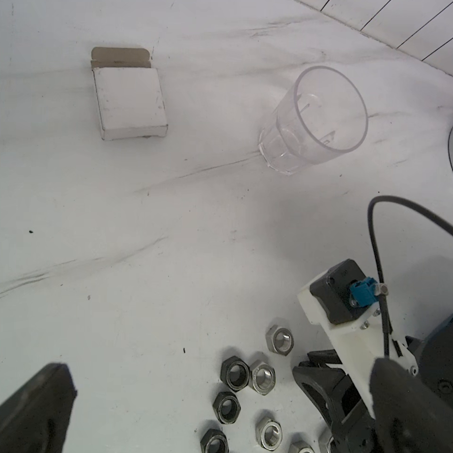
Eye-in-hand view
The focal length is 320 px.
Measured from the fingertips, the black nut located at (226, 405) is 22.6 centimetres away.
